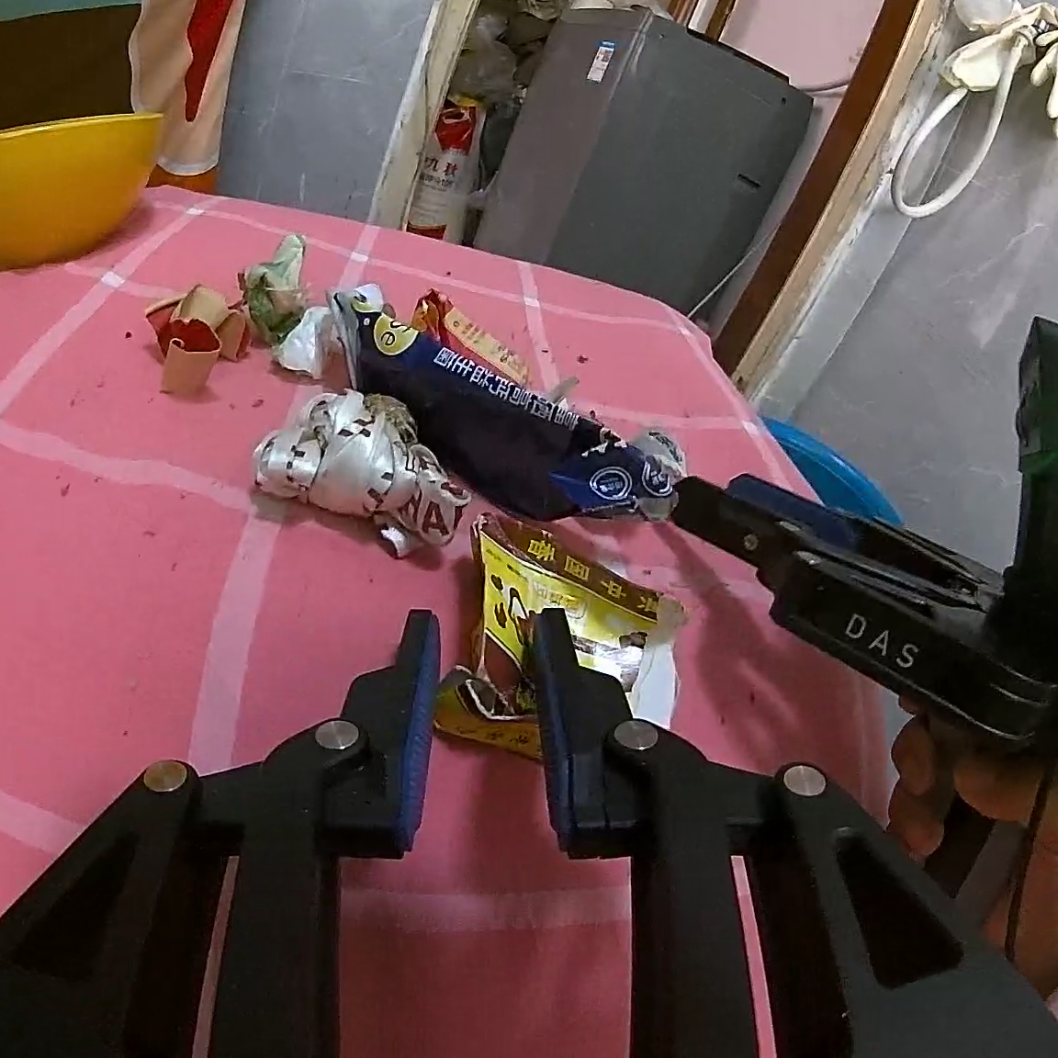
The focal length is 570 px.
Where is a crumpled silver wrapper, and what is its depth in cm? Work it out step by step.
Pixel: (349, 462)
Endpoints: (285, 426), (464, 507)
Apparent size = sqrt((464 - 285)^2 + (507 - 426)^2) = 196 px
True size: about 5.4 cm
Depth = focal length * true size / apparent size = 570 * 5.4 / 196 = 15.7 cm
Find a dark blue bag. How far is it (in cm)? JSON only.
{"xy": [487, 425], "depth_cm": 16.4}
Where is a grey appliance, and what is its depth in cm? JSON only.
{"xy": [634, 140], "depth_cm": 96.4}
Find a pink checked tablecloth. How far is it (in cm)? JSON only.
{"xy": [18, 600], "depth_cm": 10.4}
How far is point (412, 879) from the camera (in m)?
0.098
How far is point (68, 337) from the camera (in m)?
0.169
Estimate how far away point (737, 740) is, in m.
0.143
